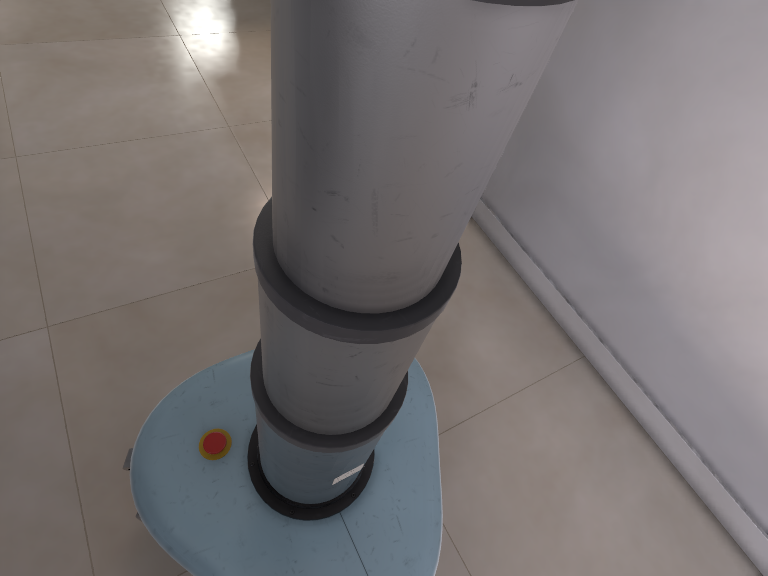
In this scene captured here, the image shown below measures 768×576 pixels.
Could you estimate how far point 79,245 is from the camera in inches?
44.71

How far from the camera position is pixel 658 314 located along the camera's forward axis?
1.030 m

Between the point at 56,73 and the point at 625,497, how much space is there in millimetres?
2105

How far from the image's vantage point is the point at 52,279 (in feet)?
3.503

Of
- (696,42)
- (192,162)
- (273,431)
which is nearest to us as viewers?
(273,431)

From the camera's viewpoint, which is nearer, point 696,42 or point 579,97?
point 696,42

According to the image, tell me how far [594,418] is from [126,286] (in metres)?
1.217

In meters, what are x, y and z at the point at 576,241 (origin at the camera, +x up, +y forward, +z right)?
(0.122, 1.166, 0.504)

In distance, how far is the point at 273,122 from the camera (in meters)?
0.210

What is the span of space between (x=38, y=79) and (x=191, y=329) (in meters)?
1.111

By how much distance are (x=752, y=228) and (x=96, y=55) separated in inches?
79.19

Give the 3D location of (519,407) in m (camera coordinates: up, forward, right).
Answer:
(-0.298, 1.113, 0.338)

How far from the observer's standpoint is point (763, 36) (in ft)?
2.389

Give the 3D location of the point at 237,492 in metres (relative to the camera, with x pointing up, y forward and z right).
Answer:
(-0.299, 0.652, -0.214)

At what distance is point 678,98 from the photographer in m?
0.862

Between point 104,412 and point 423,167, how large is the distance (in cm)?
99.5

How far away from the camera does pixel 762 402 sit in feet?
2.934

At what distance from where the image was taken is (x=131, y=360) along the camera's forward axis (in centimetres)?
99.3

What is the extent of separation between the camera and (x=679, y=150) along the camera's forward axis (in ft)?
2.913

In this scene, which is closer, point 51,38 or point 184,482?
point 184,482

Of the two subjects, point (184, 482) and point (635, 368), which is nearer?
point (184, 482)

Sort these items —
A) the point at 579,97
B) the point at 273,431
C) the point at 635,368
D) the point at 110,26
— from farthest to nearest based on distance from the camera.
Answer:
the point at 110,26 > the point at 635,368 > the point at 579,97 > the point at 273,431

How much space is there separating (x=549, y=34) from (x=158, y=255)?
119.8cm
